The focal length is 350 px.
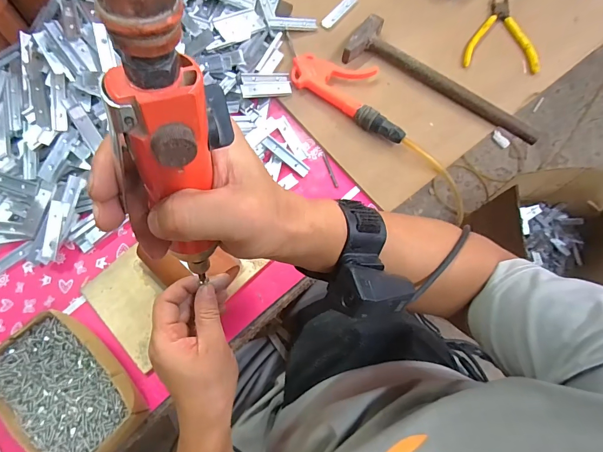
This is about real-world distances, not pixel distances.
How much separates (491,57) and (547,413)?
52.2 centimetres

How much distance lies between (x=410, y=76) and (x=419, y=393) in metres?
0.44

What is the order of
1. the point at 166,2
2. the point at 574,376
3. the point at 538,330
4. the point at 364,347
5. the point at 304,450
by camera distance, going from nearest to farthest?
the point at 166,2 < the point at 574,376 < the point at 538,330 < the point at 304,450 < the point at 364,347

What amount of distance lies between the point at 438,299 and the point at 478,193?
98.2 cm

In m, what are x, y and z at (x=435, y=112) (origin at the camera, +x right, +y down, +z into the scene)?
(0.194, -0.165, 0.541)

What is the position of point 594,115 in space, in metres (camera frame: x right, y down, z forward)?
(0.953, -0.356, 1.251)

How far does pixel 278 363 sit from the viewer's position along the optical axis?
0.53 metres

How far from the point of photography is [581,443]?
0.21 m

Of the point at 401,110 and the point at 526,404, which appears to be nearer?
the point at 526,404

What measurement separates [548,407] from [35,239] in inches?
22.42

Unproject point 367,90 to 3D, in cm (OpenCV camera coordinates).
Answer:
(9.8, -20.7, 55.5)

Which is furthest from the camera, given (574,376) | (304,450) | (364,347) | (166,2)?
(364,347)

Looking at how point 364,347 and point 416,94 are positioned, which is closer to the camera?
point 364,347

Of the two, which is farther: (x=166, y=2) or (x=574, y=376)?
(x=574, y=376)

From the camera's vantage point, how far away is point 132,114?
0.14 meters

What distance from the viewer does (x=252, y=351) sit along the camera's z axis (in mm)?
566

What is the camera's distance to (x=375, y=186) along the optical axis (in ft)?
1.66

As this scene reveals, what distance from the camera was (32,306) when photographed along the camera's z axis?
0.43 m

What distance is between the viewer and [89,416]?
35.4 centimetres

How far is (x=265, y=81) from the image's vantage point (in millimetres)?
532

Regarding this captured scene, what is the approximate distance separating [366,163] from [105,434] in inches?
18.48

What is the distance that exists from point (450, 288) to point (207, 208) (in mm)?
248

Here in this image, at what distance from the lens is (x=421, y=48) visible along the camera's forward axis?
0.58 m
